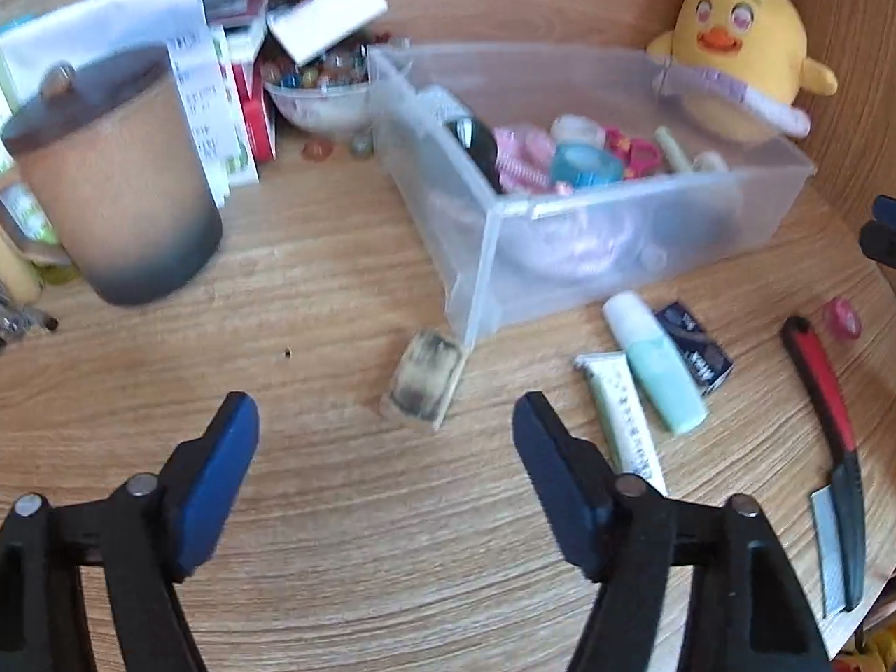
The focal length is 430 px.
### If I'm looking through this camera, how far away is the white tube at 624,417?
The camera is 14.2 cm from the white tube at 624,417.

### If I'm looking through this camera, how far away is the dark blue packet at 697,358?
The camera is 16.1 cm from the dark blue packet at 697,358.

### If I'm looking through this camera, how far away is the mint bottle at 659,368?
The camera is 15.4 cm from the mint bottle at 659,368.

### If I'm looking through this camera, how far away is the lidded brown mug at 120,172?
The camera is 14.9 cm from the lidded brown mug at 120,172.

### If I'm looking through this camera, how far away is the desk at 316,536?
The camera is 13.2 cm from the desk at 316,536.

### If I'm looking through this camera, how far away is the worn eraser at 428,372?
The camera is 16.4 cm from the worn eraser at 428,372.

